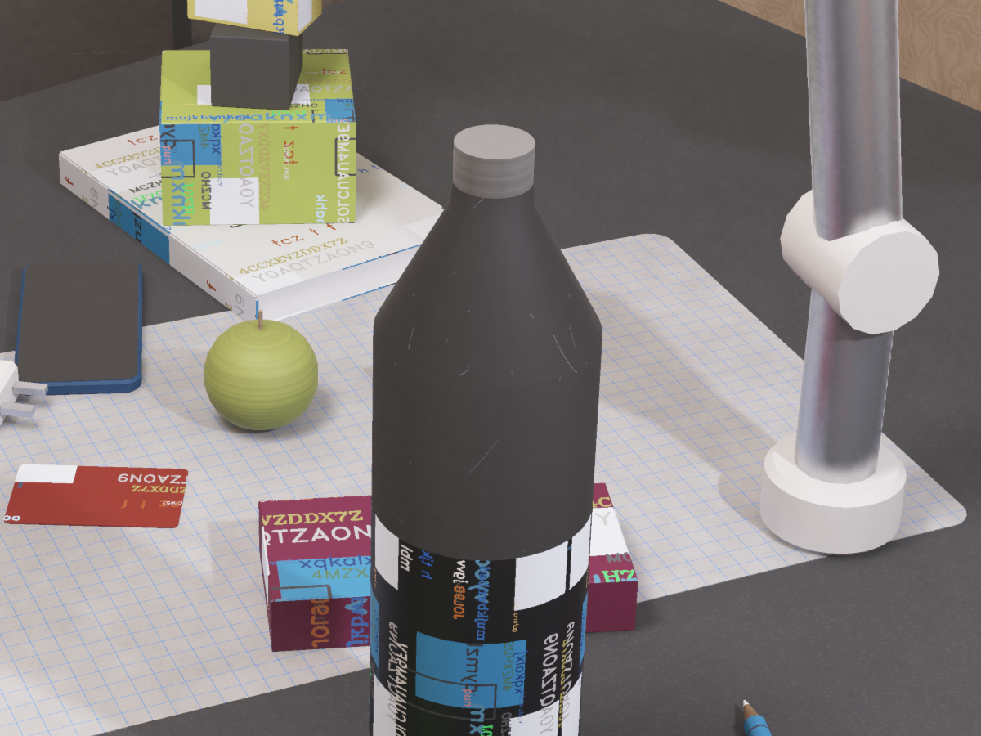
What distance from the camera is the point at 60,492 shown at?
1.33 metres

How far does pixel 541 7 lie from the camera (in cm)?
190.7

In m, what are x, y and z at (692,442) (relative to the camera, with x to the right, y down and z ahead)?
(0.106, 0.039, 1.395)

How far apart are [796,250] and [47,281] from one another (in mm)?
468

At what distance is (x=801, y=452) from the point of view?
130.3 cm

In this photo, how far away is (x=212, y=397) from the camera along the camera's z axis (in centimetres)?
137.4

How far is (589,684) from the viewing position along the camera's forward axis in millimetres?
1210

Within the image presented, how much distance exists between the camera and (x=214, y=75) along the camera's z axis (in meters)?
1.52

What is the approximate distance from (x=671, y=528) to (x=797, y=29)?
1.91m

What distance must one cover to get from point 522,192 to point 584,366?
0.07 metres

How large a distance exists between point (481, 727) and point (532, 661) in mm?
35

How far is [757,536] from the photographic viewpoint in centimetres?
132.0

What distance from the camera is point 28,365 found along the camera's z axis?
56.18 inches

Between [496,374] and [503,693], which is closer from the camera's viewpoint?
[496,374]

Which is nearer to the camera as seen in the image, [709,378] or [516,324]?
[516,324]

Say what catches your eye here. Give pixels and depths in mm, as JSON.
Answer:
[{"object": "bottle", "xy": [482, 465], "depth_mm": 997}, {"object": "box", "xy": [257, 148], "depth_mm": 1525}]

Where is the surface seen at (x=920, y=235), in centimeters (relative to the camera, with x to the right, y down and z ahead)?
(19.9, -6.1, 122.9)

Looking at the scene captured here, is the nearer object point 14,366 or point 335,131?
point 14,366
